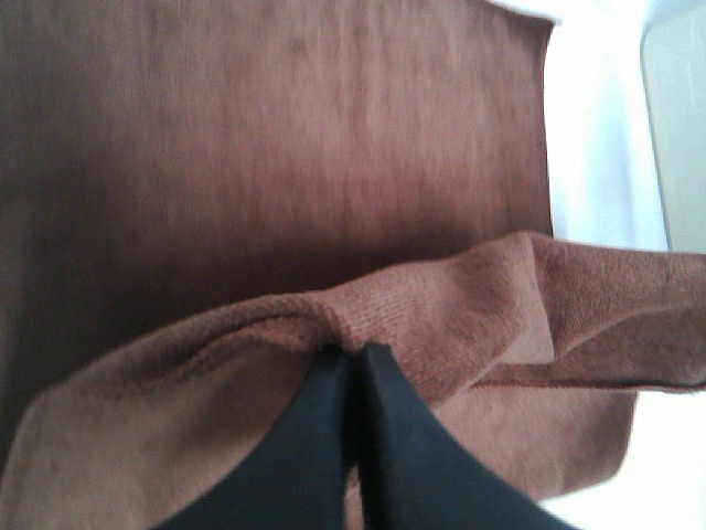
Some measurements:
distance camera the surface at x=220, y=296
[m] Tell me briefly.

Somewhere near 0.216 m.

depth from camera for the surface at x=102, y=169
[m] Tell me briefly.

Close to 0.194 m.

How far back from the lens is the towel at pixel x=275, y=166 in m? Tell me briefly.

It's about 0.241 m away.

Using depth, how far is the towel at pixel x=275, y=166 from the surface at x=639, y=55 in m? Tell me briefly.

That's roughly 0.389 m.

Quick sanity check: the surface at x=659, y=88 more than 0.9 m out from the camera? (Y/N)

N

